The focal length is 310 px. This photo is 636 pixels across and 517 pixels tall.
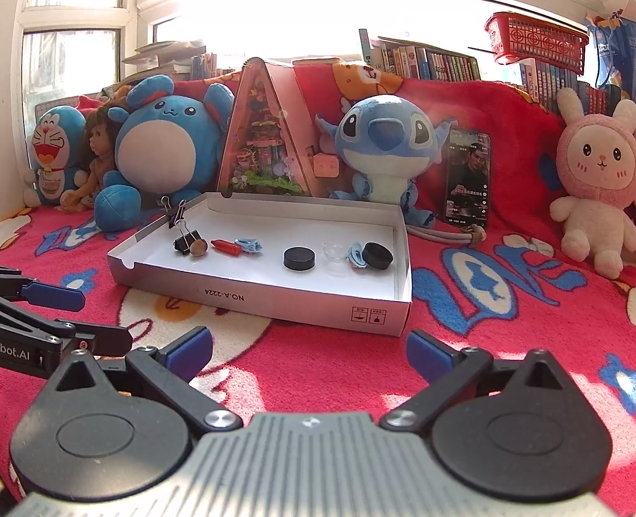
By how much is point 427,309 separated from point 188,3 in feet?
3.285

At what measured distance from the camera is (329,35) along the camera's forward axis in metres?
0.618

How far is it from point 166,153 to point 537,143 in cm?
62.1

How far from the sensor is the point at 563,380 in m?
0.059

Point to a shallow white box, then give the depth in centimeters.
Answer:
(274, 300), 24.6 centimeters

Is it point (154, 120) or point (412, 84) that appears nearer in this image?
point (154, 120)

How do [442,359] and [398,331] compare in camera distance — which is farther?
[398,331]

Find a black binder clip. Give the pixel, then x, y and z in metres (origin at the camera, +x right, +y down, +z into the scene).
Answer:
[187,241], at (-0.157, -0.020, 0.350)

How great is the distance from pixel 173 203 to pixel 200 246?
0.661 feet

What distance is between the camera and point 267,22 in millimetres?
636

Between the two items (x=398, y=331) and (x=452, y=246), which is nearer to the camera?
(x=398, y=331)

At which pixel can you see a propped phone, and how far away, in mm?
(467, 177), 446 mm

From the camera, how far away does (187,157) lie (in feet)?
1.460

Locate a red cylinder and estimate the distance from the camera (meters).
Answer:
[227,248], 0.348 meters

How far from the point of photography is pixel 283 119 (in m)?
0.406

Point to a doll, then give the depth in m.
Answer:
(97, 156), 0.506 m

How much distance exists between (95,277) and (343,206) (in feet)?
1.117

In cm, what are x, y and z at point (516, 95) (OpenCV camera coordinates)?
(32.6, -26.6, 37.9)

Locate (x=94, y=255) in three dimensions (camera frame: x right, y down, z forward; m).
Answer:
(-0.298, -0.003, 0.337)

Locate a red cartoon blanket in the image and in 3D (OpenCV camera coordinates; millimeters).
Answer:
[337, 377], at (14, 83, 207)

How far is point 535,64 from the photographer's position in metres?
0.370

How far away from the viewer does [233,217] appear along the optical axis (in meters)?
0.452

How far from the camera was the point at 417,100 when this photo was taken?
0.456 metres
